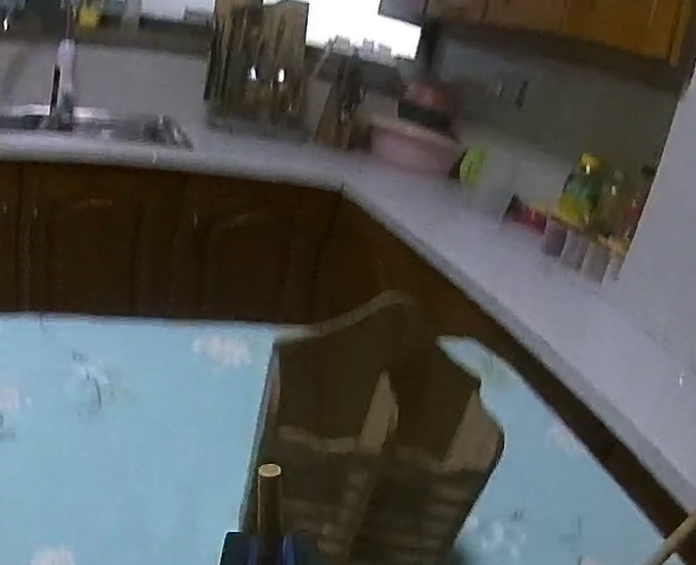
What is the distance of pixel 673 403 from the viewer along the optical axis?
72.5 centimetres

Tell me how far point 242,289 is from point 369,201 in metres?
0.380

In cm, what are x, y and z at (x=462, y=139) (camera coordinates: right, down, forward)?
(37.7, -47.4, 193.0)

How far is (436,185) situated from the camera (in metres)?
1.671

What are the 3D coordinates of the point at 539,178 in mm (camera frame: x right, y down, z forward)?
(525, -296, 1592)

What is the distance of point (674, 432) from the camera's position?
64.0 centimetres

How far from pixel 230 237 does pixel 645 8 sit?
1018 mm

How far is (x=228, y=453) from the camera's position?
0.476m

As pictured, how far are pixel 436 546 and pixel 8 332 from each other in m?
0.456

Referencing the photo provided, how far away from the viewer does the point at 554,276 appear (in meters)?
1.125

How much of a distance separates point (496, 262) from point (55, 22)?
1354 mm

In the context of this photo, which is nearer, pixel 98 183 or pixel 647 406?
pixel 647 406

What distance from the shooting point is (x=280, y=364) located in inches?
14.60

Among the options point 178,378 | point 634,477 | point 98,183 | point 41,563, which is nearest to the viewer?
point 41,563

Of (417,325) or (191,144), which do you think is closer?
(417,325)

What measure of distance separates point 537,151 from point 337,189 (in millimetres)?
604

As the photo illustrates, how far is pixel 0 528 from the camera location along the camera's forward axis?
0.329 metres

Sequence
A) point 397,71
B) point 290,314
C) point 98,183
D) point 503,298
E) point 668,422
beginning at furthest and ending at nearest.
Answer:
1. point 397,71
2. point 290,314
3. point 98,183
4. point 503,298
5. point 668,422

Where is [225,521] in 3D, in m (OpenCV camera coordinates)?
(-0.086, 0.171, 0.404)

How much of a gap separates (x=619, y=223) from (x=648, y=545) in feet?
2.985

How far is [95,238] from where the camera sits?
1247mm

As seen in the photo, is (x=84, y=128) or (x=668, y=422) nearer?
(x=668, y=422)

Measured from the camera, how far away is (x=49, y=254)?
1.218 metres
